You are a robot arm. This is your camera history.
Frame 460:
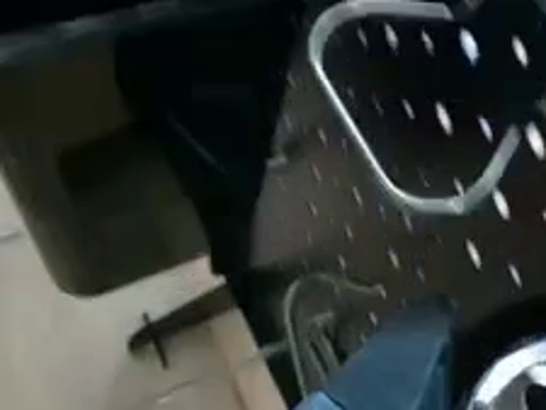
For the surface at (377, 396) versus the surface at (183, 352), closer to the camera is the surface at (377, 396).
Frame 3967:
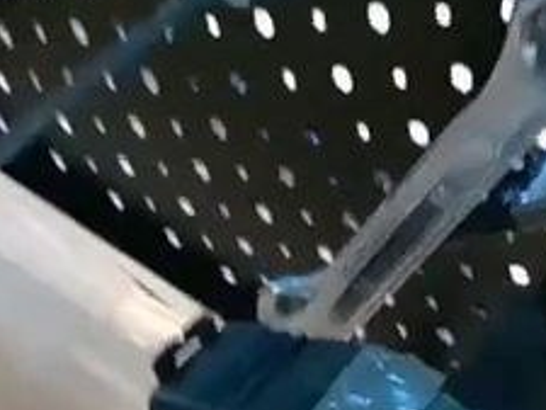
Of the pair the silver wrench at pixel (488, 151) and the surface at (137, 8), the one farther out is the surface at (137, 8).
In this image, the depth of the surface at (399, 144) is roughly 8.7 inches.
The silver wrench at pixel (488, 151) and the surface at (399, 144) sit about 3.6 inches from each other.
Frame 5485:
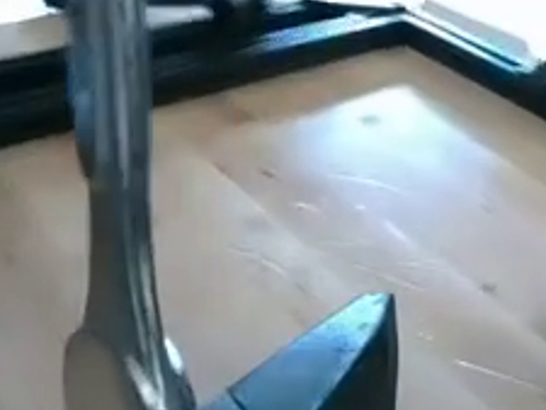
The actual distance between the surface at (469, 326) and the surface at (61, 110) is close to 10.4 inches.
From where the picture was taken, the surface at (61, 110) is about 18.5 inches away.
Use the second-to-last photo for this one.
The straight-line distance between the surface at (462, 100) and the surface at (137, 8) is 3.9 inches.
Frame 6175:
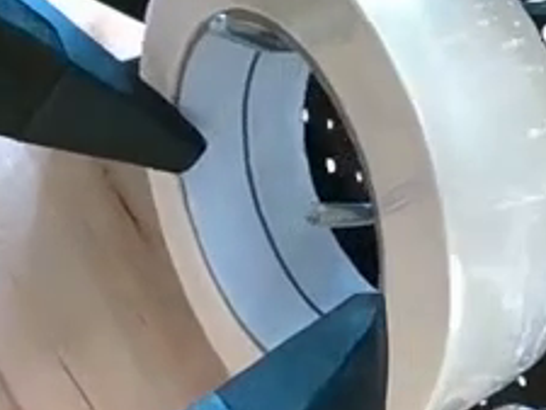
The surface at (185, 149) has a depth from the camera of 7.6 inches.
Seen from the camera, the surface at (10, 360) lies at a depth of 11.2 inches.
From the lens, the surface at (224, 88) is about 7.6 inches away.
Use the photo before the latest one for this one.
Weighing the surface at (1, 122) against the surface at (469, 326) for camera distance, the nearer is the surface at (469, 326).
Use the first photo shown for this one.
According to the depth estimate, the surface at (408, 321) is 3.7 inches from the camera.
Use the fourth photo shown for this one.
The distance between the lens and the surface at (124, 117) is 7.3 inches.
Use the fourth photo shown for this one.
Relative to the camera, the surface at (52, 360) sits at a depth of 11.4 inches.
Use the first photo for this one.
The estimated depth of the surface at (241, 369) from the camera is 20.8 inches.
